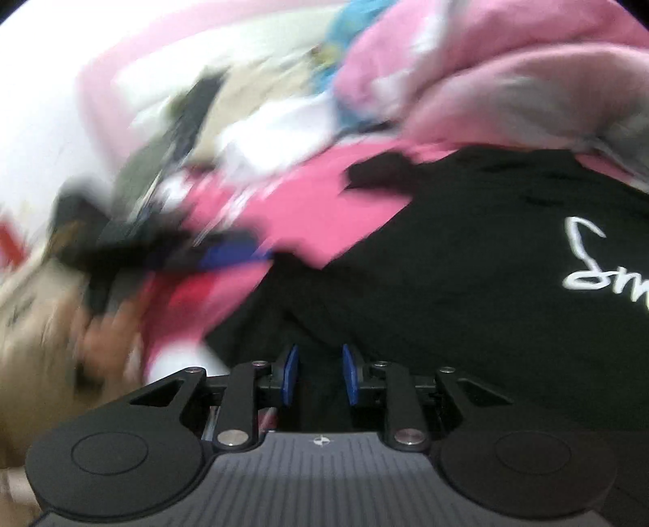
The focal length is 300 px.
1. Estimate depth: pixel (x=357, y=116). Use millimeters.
458 millimeters
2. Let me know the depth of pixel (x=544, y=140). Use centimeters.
26.2 centimeters
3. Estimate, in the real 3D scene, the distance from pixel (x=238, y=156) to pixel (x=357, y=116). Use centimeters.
21.3 centimeters
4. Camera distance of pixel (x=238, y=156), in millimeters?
403 millimeters
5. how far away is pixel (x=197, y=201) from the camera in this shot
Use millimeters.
431 millimeters
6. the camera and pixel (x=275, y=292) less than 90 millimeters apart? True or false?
False
